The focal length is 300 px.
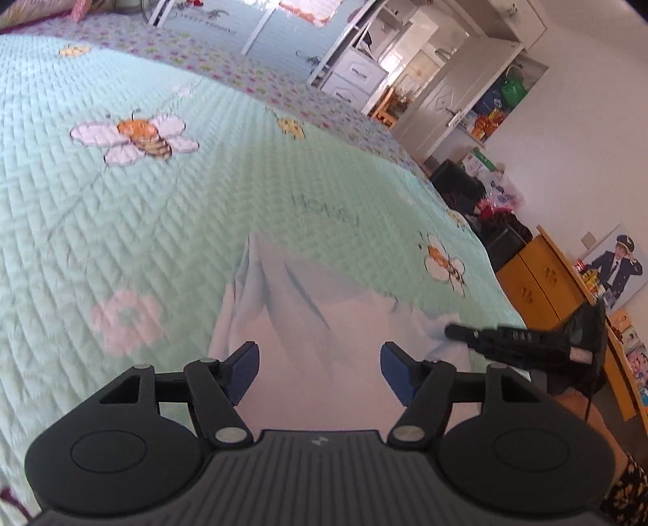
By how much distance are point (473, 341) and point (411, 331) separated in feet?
0.238

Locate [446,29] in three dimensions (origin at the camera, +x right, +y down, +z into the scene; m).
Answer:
(1.540, -2.931, 2.463)

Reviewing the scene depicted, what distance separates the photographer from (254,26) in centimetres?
153.2

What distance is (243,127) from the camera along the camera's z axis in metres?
0.492

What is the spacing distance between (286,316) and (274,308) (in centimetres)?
1.2

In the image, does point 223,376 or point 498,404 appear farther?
point 223,376

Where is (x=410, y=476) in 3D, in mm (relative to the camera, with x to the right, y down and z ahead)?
(18, 41, 49)

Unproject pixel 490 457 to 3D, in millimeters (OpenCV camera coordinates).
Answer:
(38, 40, 49)

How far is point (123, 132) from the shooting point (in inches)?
11.68

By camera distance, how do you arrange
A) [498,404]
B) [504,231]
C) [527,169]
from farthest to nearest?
1. [527,169]
2. [504,231]
3. [498,404]

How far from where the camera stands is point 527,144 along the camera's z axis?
5.782 feet

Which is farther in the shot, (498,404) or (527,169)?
(527,169)

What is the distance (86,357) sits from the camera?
14.2cm

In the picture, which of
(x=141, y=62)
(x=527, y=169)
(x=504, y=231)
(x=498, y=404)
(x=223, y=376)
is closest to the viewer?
(x=498, y=404)

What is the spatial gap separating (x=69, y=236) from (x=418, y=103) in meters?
3.341

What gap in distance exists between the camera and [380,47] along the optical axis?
2.065 metres

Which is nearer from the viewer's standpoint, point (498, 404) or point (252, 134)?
point (498, 404)

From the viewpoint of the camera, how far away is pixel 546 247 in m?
1.141

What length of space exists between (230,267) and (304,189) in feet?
0.764

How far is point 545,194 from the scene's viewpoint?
5.245 feet

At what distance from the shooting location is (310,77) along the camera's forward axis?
1958mm

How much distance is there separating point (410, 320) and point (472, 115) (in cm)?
273.4

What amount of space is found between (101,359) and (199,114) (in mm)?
442
